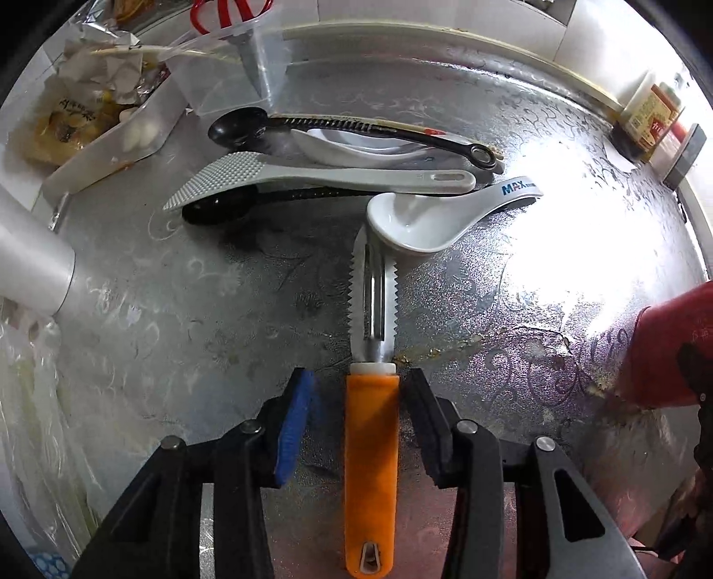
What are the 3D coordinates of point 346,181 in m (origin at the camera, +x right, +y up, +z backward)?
(-0.005, 0.065, -0.134)

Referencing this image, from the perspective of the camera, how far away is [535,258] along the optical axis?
0.473 feet

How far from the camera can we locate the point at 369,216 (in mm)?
116

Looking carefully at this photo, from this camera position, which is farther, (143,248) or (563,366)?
(143,248)

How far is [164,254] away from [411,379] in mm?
167

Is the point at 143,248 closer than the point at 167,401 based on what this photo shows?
No

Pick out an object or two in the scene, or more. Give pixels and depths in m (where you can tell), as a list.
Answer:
- orange-handled peeler [370, 445]: 0.102 m
- white cylinder [31, 263]
- white soup spoon [424, 218]: 0.141 m
- red canister [673, 348]
- clear plastic box [240, 58]
- white rice paddle [311, 176]: 0.134 m

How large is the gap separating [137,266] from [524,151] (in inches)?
12.33

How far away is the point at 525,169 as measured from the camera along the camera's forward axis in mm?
165

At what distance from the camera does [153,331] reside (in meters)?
0.133

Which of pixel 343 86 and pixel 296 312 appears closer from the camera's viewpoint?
pixel 296 312

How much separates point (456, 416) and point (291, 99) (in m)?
0.259

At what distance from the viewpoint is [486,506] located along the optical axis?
4.5 centimetres

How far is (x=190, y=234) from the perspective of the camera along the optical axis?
150 mm

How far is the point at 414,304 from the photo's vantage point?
0.448ft

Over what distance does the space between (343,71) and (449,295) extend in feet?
0.819

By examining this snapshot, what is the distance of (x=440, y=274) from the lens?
14.1cm

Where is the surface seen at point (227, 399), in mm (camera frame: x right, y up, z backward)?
(-65, -48, -124)
